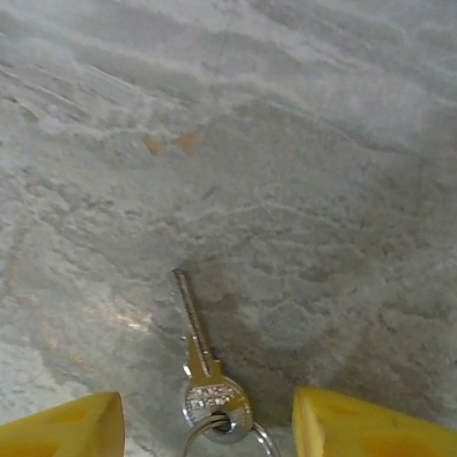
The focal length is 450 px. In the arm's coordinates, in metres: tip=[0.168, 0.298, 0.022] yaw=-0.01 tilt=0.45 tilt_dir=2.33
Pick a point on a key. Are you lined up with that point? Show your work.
Key: pixel (198, 351)
Where the gripper would land: (216, 400)
Offset right in the picture ≈ -0.004 m
Offset up in the picture ≈ 0.011 m
Picture right, in the arm's axes = (cos(yaw), sin(yaw)) = (cos(-0.01), sin(-0.01)) = (1.000, -0.010)
Picture up, in the arm's axes = (-sin(yaw), cos(yaw)) = (0.010, 1.000)
Move = offset right · picture right + offset up · picture up = -0.004 · (1.000, -0.010) + 0.011 · (0.010, 1.000) = (-0.004, 0.011) m
Goal = tip + move = (0.168, 0.298) + (-0.004, 0.011) = (0.164, 0.309) m
Distance to move = √((-0.004)² + 0.011²) = 0.012 m
Lined up (within 0.02 m)? 0.012 < 0.02, so yes
